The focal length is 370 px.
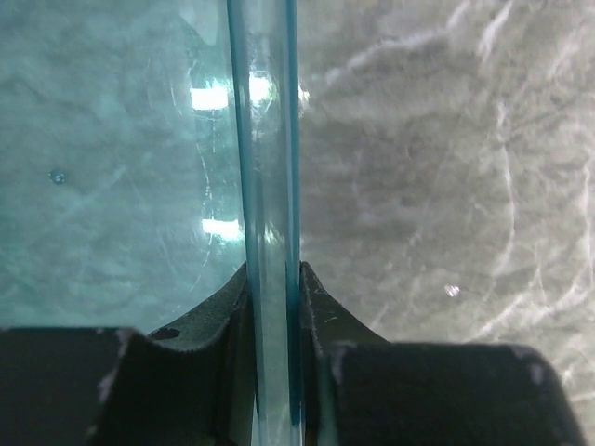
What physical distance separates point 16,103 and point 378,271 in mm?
194

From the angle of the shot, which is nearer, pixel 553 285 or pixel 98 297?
pixel 553 285

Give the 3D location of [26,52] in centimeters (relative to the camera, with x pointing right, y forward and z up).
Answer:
(-12.1, 16.2, 7.8)

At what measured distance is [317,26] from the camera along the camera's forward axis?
14.9 cm

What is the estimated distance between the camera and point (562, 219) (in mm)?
170

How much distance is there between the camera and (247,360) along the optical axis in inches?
3.55

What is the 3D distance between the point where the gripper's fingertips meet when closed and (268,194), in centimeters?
4.1

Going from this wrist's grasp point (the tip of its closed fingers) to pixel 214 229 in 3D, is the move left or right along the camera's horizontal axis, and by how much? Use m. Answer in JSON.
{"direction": "left", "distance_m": 0.036}

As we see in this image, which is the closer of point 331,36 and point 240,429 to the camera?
point 240,429

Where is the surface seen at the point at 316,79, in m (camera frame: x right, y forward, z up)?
(0.009, 0.157, 0.063)

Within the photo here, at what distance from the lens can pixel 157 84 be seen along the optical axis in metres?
0.16

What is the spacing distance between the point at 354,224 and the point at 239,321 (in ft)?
0.34

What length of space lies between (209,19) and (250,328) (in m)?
0.13

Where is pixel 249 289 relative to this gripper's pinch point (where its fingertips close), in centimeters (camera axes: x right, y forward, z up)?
(-0.8, -4.0, -0.2)

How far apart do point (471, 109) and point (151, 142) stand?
0.15 meters

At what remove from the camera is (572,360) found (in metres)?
0.20

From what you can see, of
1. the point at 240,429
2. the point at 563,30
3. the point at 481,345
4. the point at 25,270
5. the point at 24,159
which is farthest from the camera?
the point at 25,270

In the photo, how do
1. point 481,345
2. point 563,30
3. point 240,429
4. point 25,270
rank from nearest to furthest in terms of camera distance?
point 481,345 < point 240,429 < point 563,30 < point 25,270

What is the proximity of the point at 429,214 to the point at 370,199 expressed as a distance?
0.03 m

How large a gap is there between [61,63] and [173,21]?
0.184 feet

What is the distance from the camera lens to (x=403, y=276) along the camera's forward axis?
18.7 cm

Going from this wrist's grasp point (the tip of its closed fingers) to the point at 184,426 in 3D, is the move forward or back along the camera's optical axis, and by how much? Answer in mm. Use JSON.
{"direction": "back", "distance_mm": 96}

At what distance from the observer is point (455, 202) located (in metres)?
0.17

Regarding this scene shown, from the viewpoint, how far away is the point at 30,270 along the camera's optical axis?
0.671ft

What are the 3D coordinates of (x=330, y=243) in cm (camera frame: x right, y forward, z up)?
(1.7, 18.4, -0.9)

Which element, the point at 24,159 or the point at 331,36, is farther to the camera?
the point at 24,159

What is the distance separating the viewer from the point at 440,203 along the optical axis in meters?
0.17
